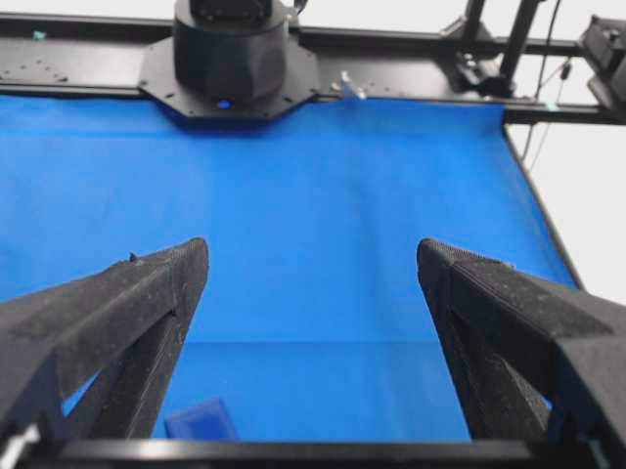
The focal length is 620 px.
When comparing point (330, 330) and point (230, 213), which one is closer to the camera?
point (330, 330)

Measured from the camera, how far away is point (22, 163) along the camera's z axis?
612 mm

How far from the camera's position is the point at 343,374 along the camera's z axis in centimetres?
47.0

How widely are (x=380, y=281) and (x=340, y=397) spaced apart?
0.12m

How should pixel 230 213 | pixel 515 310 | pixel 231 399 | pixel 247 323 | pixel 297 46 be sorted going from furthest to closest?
pixel 297 46, pixel 230 213, pixel 247 323, pixel 231 399, pixel 515 310

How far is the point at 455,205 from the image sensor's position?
62.1cm

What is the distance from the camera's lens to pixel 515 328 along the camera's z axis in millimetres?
102

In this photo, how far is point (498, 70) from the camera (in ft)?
2.66

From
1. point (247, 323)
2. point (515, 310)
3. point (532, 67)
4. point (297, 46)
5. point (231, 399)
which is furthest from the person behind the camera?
point (532, 67)

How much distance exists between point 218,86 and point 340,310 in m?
0.30

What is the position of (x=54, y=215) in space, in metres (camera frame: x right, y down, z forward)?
(-0.226, -0.013, 0.564)

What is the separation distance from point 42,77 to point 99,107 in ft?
0.34

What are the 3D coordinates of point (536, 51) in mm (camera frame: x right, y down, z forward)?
(330, -254, 877)

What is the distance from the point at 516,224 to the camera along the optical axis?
608mm

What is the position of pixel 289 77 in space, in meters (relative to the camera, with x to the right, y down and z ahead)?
(-0.016, -0.177, 0.722)

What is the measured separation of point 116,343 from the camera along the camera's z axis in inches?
4.30

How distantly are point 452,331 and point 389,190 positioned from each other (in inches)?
19.53

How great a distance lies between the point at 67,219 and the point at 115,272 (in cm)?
46.8

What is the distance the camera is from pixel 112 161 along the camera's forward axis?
0.62 metres

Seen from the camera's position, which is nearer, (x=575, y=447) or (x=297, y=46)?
(x=575, y=447)

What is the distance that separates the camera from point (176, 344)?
0.14m

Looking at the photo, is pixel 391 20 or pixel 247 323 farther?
pixel 391 20

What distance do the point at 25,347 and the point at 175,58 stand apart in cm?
64.1
